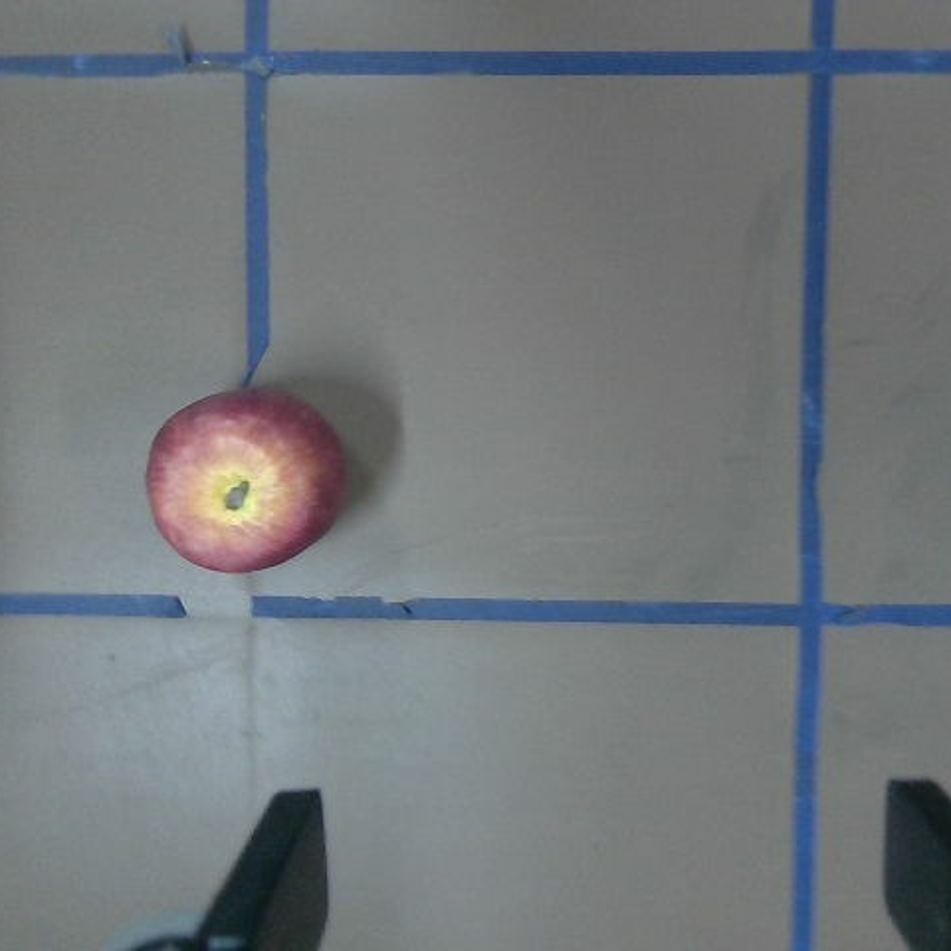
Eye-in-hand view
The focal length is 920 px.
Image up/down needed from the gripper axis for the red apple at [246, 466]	up
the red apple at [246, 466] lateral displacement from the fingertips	5 inches left
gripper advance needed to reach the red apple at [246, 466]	8 inches
